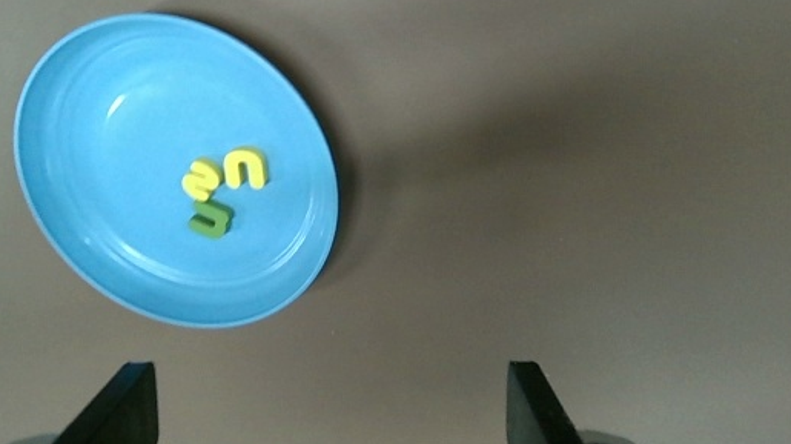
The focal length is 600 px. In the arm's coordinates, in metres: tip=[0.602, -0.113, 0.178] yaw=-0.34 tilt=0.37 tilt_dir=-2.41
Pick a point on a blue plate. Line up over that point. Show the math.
Blue plate: pixel (140, 96)
Going straight down, the gripper lands at: (411, 130)
Offset right in the picture ~ -0.158 m
Offset up in the picture ~ 0.016 m
Picture right, in the arm's axes = (cos(yaw), sin(yaw)) = (cos(-0.34), sin(-0.34)) = (0.943, -0.333)
Picture up, in the arm's axes = (-sin(yaw), cos(yaw)) = (0.333, 0.943)
Move = offset right * picture right + offset up * picture up = -0.158 * (0.943, -0.333) + 0.016 * (0.333, 0.943) = (-0.144, 0.068) m
Target = tip + move = (0.602, -0.113) + (-0.144, 0.068) = (0.458, -0.045) m
Distance to move = sqrt((-0.144)**2 + 0.068**2) = 0.159 m
Lined up already (within 0.02 m)? 0.159 >= 0.02, so no
